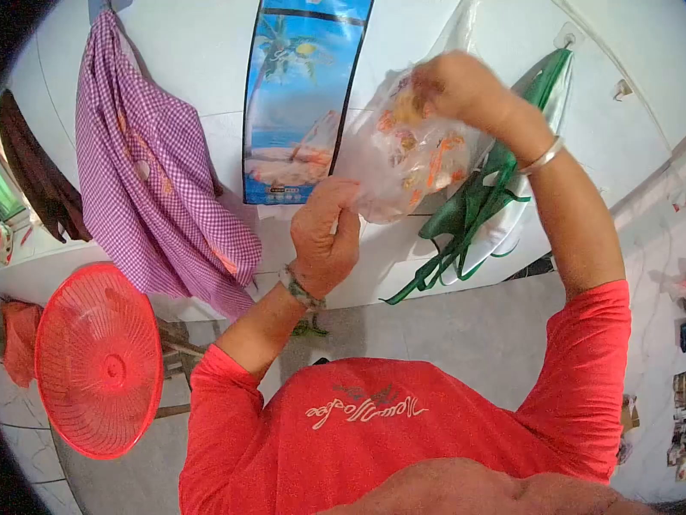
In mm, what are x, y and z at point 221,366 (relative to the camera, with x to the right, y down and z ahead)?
(-150, 129, 276)

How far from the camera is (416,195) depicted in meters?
0.344

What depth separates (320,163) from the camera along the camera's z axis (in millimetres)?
342

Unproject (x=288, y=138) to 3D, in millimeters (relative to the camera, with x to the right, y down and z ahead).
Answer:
(-72, -148, 306)

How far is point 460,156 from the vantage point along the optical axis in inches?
13.96

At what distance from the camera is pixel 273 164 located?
332 mm

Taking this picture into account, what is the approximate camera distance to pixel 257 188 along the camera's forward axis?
35.9cm

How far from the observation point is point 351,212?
257 millimetres

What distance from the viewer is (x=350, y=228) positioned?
25.6cm

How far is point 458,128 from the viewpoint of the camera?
1.014ft

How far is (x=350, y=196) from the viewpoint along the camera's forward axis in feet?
0.786

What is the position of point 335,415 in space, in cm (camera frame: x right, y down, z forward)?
(-1.2, 17.1, 25.1)

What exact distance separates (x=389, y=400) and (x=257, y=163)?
34.2 cm
